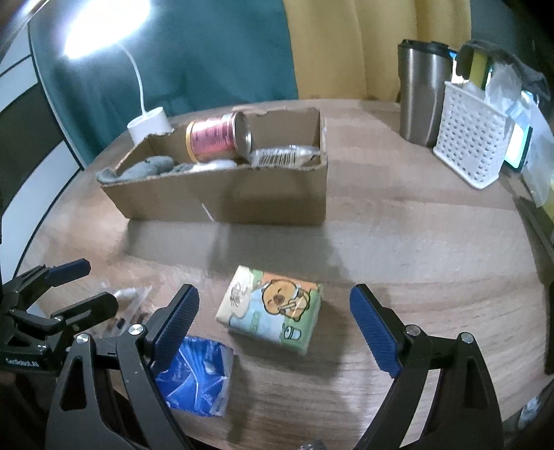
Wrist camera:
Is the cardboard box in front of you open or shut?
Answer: The cardboard box is open at the top.
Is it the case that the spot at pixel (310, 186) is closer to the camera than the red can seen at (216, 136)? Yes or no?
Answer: yes
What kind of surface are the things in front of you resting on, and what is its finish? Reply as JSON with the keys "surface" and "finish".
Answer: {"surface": "tabletop", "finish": "light wood grain"}
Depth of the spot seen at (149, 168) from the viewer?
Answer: 8.9 inches
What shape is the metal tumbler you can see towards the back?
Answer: The tumbler is a tall cylinder that narrows slightly towards its base.
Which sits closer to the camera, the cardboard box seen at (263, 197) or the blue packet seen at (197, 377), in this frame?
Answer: the blue packet
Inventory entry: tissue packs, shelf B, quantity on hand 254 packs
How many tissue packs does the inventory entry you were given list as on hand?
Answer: The entry lists 254 packs on hand.
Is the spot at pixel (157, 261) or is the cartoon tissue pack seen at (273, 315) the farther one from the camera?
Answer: the spot at pixel (157, 261)
